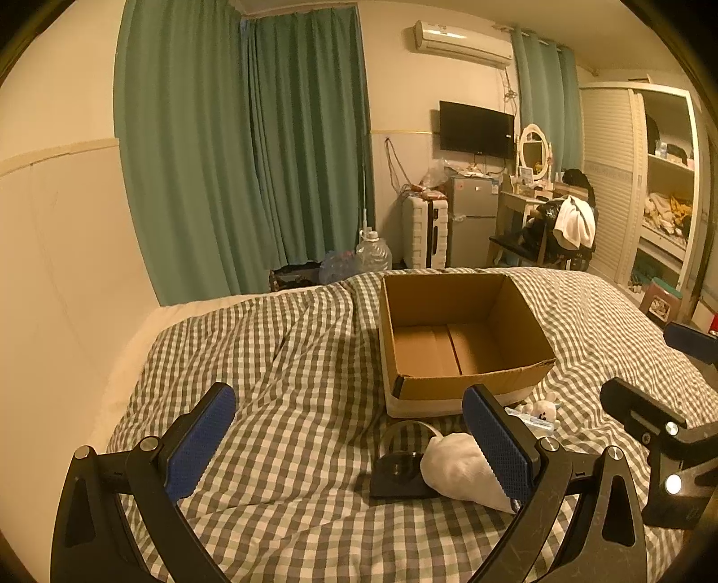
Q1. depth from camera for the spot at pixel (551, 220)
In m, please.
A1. Estimated at 1.183 metres.

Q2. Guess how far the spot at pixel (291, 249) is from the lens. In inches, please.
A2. I'd estimate 91.5 inches.

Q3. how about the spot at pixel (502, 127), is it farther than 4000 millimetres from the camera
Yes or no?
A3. No

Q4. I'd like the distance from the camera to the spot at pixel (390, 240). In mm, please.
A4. 2305 millimetres from the camera.

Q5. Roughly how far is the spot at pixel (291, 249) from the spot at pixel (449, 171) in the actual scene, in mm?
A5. The distance is about 1473 millimetres.

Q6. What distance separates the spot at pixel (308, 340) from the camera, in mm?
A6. 494 millimetres from the camera.

